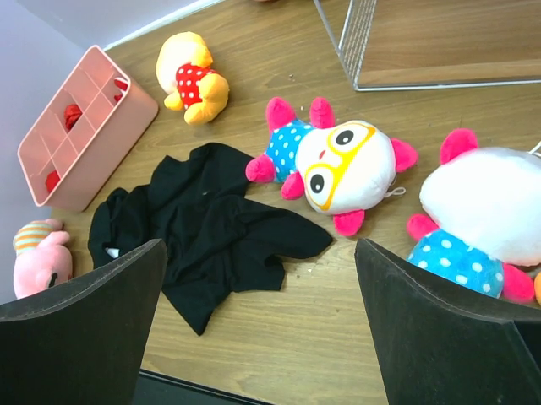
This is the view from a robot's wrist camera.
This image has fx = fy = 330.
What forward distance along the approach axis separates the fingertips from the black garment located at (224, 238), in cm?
~18.5 cm
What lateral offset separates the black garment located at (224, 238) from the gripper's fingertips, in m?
left 0.061 m
